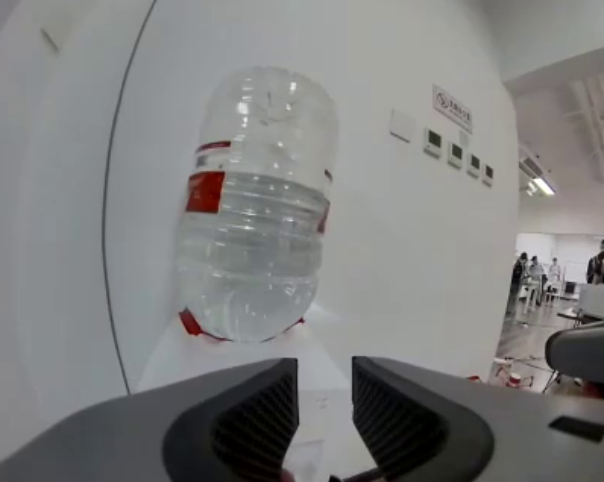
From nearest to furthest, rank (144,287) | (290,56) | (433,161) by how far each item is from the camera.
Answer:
(144,287) < (290,56) < (433,161)

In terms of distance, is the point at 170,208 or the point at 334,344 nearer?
the point at 170,208

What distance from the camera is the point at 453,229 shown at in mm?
777

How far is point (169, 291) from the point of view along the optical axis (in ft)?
1.575

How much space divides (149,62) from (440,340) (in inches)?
51.79

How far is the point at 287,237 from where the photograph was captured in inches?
12.84

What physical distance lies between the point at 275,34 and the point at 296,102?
423 mm

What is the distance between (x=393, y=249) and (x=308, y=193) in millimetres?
458

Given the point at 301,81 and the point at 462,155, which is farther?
the point at 462,155

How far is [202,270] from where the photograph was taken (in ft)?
1.020

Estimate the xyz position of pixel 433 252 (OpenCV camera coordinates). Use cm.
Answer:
(47.1, 4.1, 74.4)

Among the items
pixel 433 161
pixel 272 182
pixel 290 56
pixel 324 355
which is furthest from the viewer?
pixel 433 161

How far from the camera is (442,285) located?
0.771 metres

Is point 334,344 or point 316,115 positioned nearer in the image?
point 316,115

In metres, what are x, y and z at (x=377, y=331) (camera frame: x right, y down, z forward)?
(0.238, 0.292, 0.679)

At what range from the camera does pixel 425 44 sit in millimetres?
711

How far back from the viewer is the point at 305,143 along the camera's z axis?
1.103 ft

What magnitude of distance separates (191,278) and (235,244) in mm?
89

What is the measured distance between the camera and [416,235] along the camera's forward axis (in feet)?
2.345

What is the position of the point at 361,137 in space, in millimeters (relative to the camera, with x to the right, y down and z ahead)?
(175, -312, 631)

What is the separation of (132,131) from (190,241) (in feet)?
1.163

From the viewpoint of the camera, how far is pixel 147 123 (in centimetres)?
44.5

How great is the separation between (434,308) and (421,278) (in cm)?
15.8
